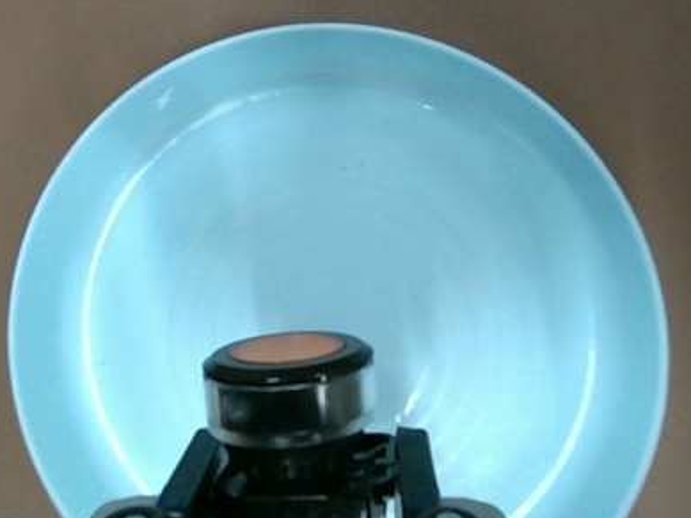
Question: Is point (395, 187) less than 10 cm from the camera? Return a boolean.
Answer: False

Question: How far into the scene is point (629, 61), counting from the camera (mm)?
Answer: 195 mm

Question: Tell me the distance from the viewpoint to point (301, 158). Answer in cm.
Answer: 20.2 cm

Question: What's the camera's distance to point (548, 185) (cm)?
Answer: 19.2 cm

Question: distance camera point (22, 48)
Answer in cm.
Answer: 21.3 cm

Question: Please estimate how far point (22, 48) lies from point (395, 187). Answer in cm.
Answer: 12.5 cm

